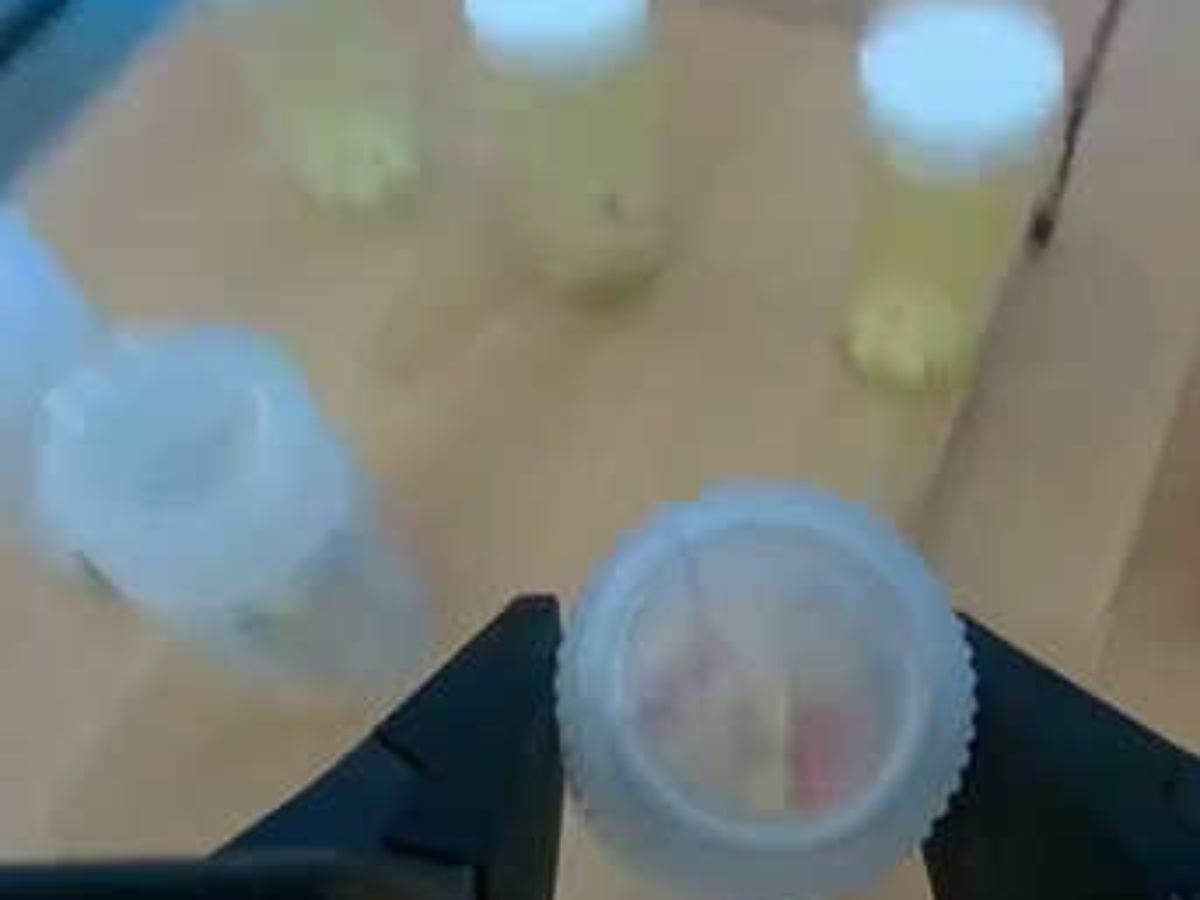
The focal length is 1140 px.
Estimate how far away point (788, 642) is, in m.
0.09
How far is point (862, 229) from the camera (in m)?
0.18
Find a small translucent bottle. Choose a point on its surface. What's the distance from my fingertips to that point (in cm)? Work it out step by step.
Where the fingertips would meet: pixel (759, 668), depth: about 11.0 cm
Small translucent bottle: pixel (960, 43), depth: about 14.9 cm
Forward = object depth - fingertip depth = 14.9 - 11.0 = 3.9 cm
Right of the fingertips: about 3.0 cm
Down from the fingertips: about -7.5 cm
Straight-line distance = sqrt(forward^2 + right^2 + down^2) = sqrt(3.9^2 + 3.0^2 + (-7.5)^2) = 9.0 cm
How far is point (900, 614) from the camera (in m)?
0.09
